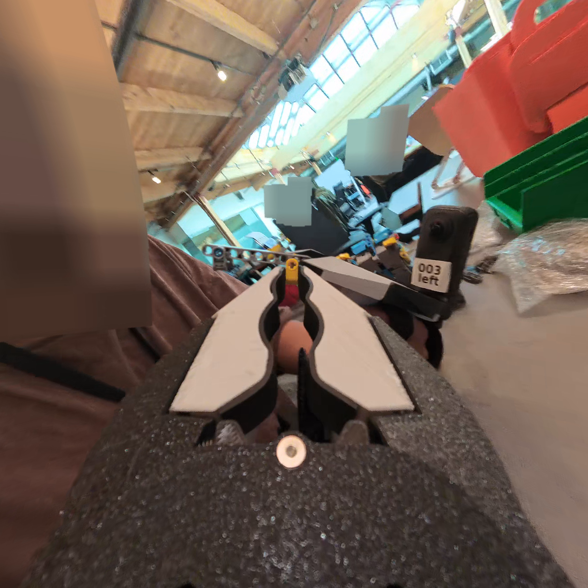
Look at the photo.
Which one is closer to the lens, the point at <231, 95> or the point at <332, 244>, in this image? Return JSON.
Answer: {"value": "point at <332, 244>"}
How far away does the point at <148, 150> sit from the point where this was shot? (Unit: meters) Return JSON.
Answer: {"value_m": 4.3}
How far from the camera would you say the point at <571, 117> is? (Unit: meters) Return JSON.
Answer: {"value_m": 0.4}
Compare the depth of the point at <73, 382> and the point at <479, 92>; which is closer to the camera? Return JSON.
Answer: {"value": "point at <73, 382>"}
